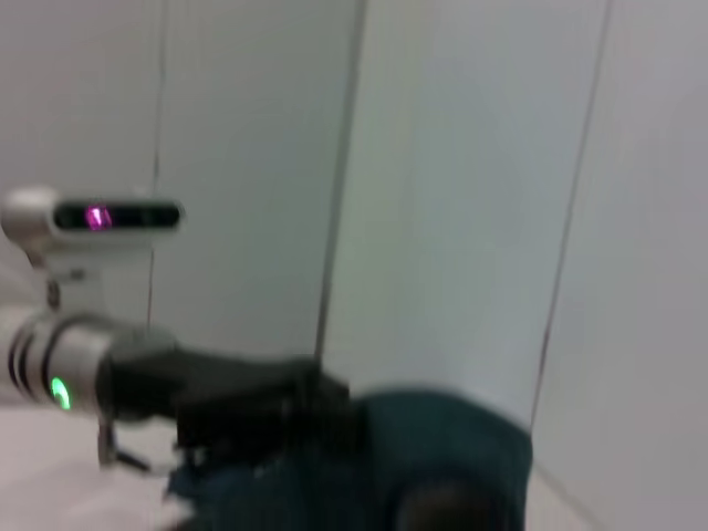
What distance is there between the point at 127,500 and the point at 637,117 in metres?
0.50

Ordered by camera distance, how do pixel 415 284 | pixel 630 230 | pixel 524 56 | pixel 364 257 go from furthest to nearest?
pixel 364 257
pixel 415 284
pixel 524 56
pixel 630 230

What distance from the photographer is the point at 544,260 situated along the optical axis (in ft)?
2.02

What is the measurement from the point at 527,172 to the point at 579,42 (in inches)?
4.91

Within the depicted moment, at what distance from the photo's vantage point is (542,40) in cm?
62.0

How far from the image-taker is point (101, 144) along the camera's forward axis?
114.4 centimetres

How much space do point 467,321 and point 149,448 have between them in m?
0.36

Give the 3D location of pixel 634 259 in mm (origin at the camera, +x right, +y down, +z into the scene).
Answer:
(206, -7, 508)

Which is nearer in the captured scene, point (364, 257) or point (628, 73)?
point (628, 73)

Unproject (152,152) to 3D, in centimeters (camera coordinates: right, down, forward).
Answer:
(-36.3, -20.2, 116.8)

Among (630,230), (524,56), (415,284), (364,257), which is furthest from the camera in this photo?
(364,257)

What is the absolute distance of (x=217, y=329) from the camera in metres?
1.28

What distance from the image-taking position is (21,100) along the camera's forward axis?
43.23 inches

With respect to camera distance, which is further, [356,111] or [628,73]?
[356,111]

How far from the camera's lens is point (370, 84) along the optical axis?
1.08m

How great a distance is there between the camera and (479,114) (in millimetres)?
730

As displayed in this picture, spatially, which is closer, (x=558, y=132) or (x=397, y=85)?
(x=558, y=132)

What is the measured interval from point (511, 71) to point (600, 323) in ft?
0.90

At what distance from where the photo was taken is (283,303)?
1.30 metres

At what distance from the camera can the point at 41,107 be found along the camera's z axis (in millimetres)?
1108

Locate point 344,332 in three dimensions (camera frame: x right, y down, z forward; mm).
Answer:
(-29, 112, 1170)

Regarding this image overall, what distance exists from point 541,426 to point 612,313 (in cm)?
14.7

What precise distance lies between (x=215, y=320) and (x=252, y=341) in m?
0.09
